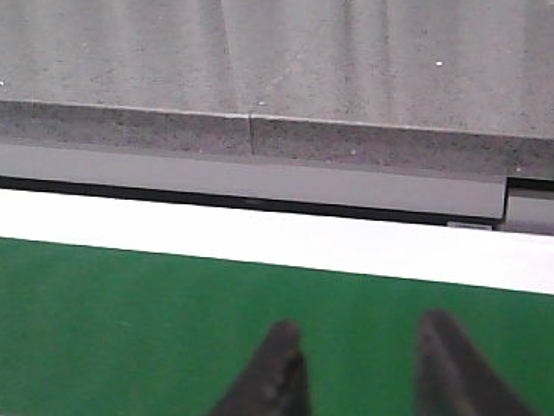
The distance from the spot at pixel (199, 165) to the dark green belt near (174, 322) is 262mm.
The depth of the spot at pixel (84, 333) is 449mm.
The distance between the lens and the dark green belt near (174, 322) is 452mm.
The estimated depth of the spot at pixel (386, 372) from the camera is 398mm.
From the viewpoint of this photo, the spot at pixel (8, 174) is 759mm away.
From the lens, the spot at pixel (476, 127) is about 590mm away.
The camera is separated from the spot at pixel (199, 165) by 691mm.
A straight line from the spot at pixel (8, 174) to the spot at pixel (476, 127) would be 454mm long.
